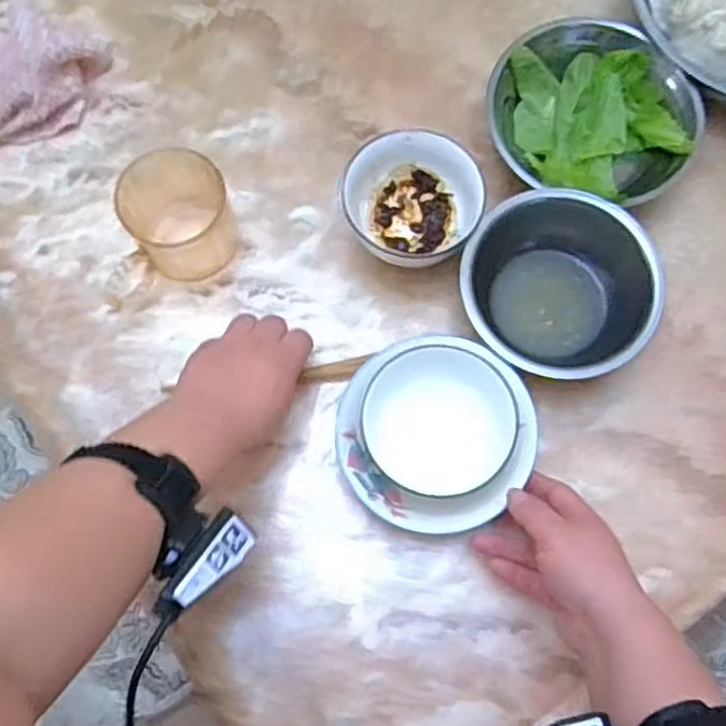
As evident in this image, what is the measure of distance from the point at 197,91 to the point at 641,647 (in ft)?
1.894

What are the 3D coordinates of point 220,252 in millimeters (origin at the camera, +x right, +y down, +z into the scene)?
(-116, -89, 608)

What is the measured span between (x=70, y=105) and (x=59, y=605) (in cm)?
48.4

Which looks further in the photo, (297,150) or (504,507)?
(297,150)

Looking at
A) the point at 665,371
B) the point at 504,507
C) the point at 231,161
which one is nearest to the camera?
the point at 504,507

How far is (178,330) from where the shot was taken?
60.3 centimetres

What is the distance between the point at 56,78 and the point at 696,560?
2.118 feet

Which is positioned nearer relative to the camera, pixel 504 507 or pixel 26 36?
pixel 504 507

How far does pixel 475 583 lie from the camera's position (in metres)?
0.534

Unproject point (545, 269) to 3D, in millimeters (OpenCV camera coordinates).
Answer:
(153, -77, 605)

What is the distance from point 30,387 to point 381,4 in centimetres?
45.8

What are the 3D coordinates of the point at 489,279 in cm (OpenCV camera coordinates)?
(10.5, -6.8, 59.9)

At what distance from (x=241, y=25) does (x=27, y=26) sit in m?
0.178

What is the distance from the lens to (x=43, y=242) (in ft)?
2.068

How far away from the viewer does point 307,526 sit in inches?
21.83

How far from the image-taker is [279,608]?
0.538 metres

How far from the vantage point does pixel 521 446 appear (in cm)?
51.3

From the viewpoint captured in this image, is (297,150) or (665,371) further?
(297,150)

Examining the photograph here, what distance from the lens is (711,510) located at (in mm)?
541

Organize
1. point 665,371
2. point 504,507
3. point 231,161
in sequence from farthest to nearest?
point 231,161 → point 665,371 → point 504,507

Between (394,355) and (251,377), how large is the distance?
0.105 m

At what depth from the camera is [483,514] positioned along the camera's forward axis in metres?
0.503

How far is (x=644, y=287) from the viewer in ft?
1.834
